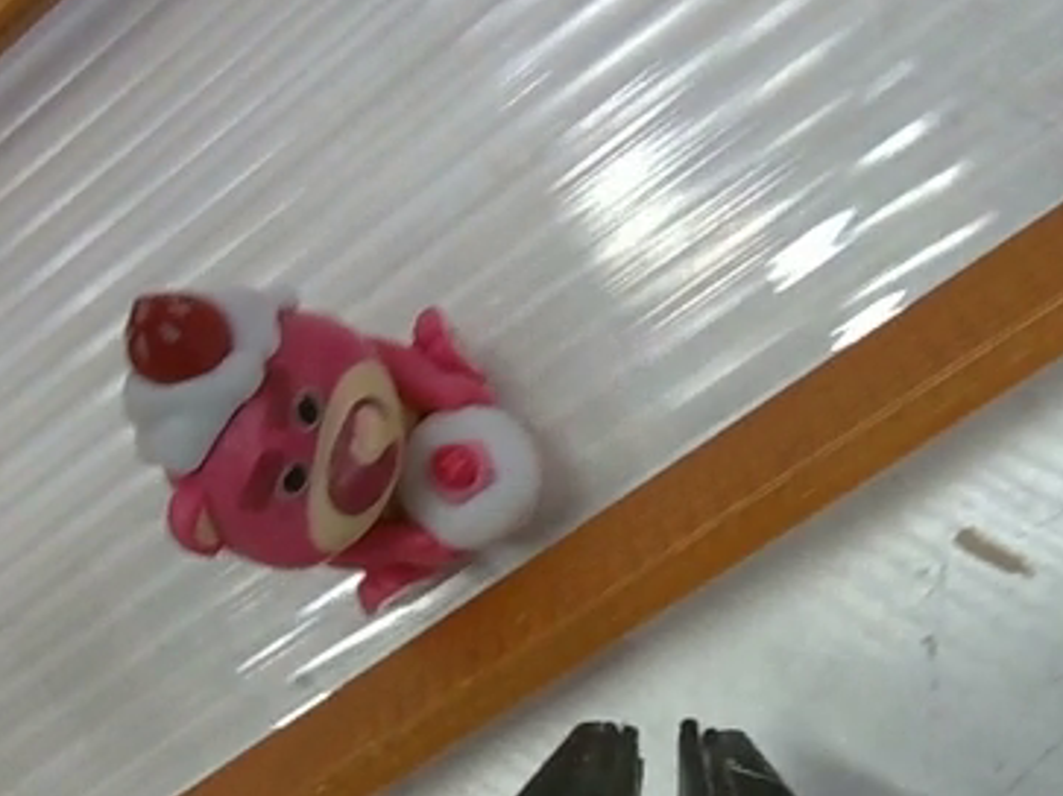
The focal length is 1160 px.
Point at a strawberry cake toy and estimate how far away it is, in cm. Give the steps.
Position in the image: (314, 443)
Endpoints: (136, 431), (540, 476)
Span in the image = sqrt((540 - 136)**2 + (476 - 431)**2) = 406 px
Physical span ~ 5.8 cm
Distance = focal length * physical span / span in the image = 1160 * 5.8 / 406 = 16.6 cm
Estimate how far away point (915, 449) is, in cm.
17.8
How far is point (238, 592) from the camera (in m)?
0.211
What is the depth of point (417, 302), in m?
0.205
